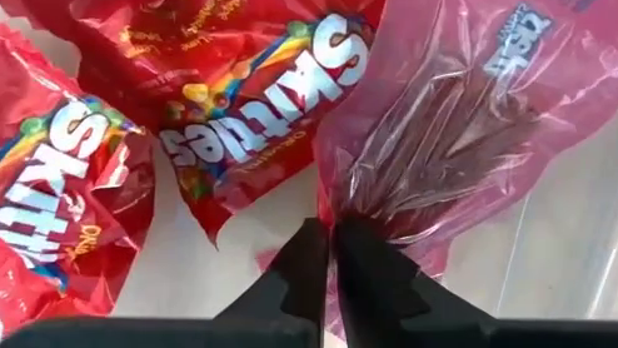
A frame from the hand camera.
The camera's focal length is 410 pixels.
camera to the surface at (155, 98) distance pls
Use centimeters. No need to be exact.
Answer: 9
camera to the surface at (297, 93) distance pls
Use centimeters. No need to be exact.
Answer: 9
camera to the surface at (131, 308) distance pls
Use centimeters. No need to be exact.
Answer: 12
camera to the surface at (95, 33) distance pls
Use centimeters. No need to be exact.
Answer: 9
camera to the surface at (234, 79) distance pls
Use centimeters. No need to be exact.
Answer: 9
